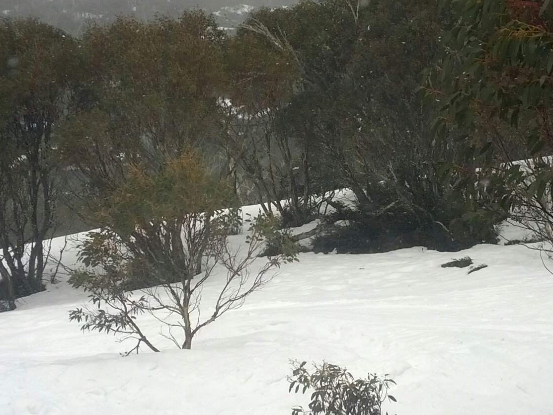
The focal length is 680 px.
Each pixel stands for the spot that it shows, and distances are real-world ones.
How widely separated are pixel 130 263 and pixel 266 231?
1.56m

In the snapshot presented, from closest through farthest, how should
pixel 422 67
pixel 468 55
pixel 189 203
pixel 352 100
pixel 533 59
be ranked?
1. pixel 533 59
2. pixel 468 55
3. pixel 189 203
4. pixel 422 67
5. pixel 352 100

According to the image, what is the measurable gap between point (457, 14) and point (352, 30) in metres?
13.2

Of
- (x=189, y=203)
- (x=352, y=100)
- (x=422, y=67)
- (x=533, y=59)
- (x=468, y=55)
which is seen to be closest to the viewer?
(x=533, y=59)

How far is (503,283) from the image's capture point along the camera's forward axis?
32.8 ft

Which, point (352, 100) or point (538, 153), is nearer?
point (538, 153)

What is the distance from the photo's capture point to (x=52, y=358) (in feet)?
24.8

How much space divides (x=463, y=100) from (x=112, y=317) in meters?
4.93

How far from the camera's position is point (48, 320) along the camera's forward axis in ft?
34.4

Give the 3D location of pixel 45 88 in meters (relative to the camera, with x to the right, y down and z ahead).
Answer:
(-5.11, -2.66, 15.60)

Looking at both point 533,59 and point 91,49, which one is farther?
point 91,49

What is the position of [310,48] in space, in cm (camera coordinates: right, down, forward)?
(84, -389, 1649)

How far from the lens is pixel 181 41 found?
49.7 ft

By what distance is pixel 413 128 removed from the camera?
14.0 m

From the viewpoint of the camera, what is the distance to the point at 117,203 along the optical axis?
786cm

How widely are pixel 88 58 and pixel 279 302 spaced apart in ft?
26.7

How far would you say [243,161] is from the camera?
17.5 m

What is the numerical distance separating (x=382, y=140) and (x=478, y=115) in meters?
11.5

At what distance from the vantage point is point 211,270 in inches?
335

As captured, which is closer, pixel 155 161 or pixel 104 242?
pixel 104 242

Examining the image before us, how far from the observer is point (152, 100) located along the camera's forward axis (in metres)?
14.3

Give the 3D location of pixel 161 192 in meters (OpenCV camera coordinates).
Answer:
(-1.25, -0.17, 7.58)

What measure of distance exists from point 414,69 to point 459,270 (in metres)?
4.26
